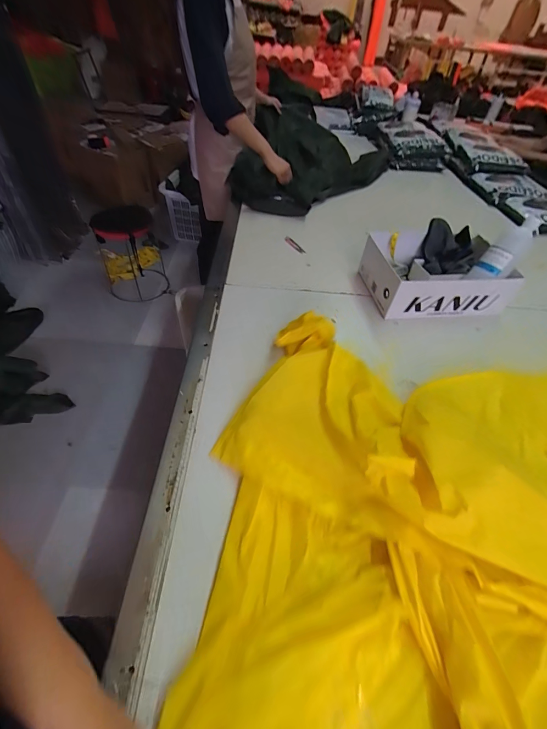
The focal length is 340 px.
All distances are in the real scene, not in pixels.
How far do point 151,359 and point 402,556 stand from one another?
1.694 m

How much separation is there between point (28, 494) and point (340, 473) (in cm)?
138.6

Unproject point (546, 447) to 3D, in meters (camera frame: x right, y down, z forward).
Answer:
(0.530, 0.161, 0.654)

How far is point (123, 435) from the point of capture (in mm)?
1551

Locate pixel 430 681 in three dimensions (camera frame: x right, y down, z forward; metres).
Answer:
(0.192, 0.389, 0.413)

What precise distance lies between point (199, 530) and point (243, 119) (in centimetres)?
124.0

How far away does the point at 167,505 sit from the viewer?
52.8 cm

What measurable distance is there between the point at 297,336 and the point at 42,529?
4.220 feet

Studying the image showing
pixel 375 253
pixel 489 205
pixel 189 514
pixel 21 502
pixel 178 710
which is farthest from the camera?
pixel 489 205

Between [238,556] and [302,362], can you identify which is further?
[302,362]

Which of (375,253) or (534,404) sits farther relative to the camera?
(375,253)

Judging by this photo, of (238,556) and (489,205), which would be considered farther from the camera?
(489,205)

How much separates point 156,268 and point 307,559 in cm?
234.4

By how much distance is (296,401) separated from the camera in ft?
1.967

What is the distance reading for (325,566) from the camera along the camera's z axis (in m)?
0.468

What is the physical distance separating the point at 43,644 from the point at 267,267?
91.3cm

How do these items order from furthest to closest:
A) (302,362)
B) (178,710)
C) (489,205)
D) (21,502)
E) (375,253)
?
1. (489,205)
2. (21,502)
3. (375,253)
4. (302,362)
5. (178,710)

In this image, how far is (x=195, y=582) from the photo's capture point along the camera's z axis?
18.00 inches

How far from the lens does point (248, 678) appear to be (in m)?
0.374

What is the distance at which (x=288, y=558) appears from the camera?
1.547ft

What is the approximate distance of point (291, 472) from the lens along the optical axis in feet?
1.756

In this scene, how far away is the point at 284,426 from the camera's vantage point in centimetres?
57.1

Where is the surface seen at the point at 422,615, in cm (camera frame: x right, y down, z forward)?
(18.8, 31.6, 42.4)
